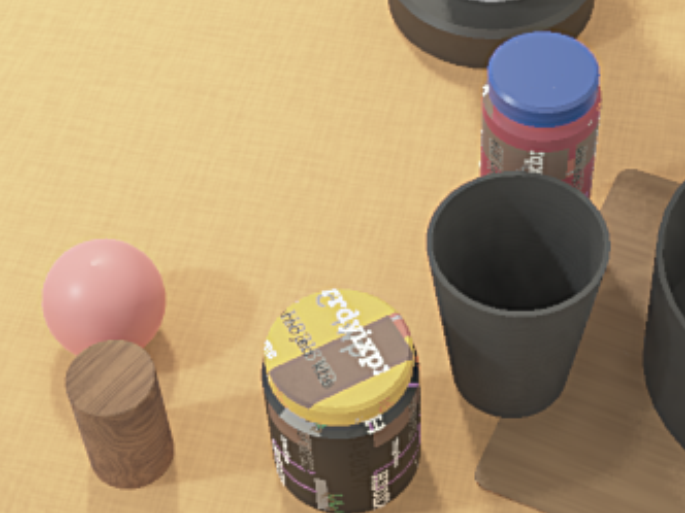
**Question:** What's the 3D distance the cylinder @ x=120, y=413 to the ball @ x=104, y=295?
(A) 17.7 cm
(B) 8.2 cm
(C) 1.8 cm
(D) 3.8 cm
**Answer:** B

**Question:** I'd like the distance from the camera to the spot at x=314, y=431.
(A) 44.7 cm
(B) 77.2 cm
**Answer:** B

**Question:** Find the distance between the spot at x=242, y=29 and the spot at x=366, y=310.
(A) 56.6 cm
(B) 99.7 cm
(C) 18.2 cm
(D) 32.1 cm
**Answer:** D

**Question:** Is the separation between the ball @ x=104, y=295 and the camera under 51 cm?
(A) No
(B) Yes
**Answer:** A

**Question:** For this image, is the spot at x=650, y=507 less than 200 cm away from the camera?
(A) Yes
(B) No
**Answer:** A

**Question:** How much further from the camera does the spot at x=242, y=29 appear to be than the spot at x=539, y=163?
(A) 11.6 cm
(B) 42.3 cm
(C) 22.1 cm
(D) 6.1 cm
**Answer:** C

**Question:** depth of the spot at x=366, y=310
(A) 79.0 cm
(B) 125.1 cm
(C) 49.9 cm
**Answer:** A

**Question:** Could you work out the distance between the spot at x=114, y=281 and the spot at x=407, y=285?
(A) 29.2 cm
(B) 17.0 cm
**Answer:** B

